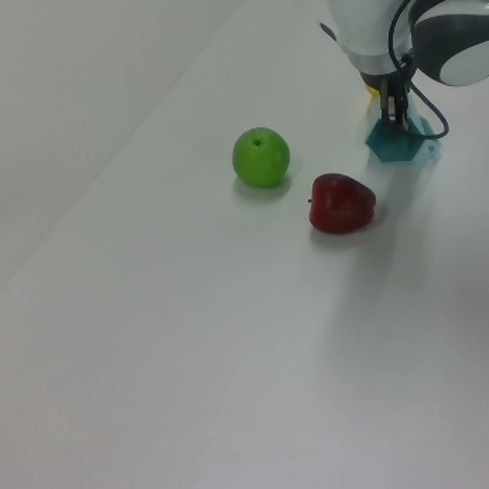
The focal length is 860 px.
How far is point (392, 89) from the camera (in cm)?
107.9
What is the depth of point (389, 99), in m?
1.10
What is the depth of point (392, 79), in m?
1.06
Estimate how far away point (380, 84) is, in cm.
106.9
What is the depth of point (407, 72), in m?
1.06
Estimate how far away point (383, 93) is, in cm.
109.1
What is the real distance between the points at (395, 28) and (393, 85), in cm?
11.9
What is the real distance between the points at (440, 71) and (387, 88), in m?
0.19
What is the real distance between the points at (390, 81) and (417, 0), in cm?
16.9
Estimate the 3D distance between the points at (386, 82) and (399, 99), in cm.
4.6
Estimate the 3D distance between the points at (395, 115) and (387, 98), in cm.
2.4
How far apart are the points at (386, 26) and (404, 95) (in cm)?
19.1
